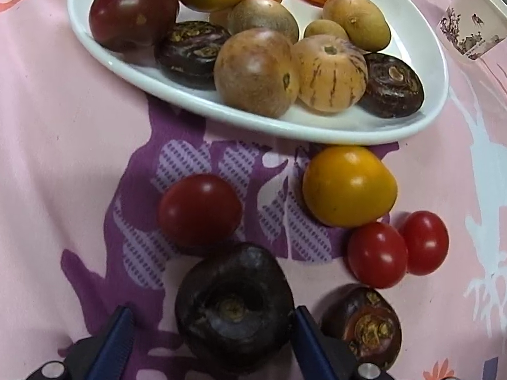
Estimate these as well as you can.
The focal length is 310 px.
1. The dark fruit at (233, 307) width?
0.043 metres
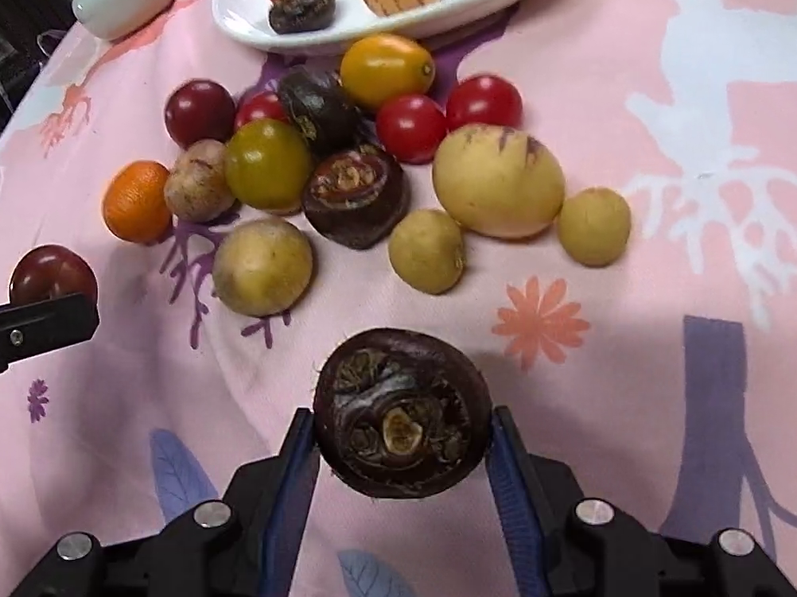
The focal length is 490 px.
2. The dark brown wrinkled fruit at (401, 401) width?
0.041 metres
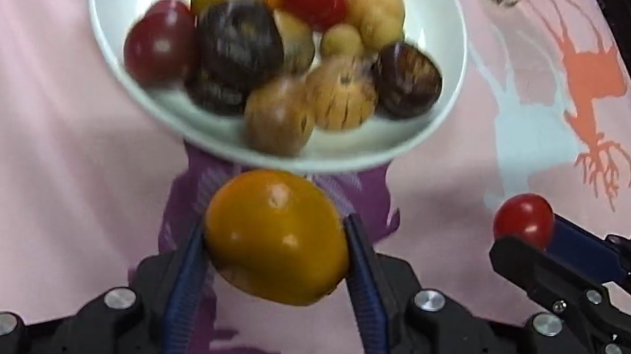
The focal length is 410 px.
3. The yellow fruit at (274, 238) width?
0.038 metres
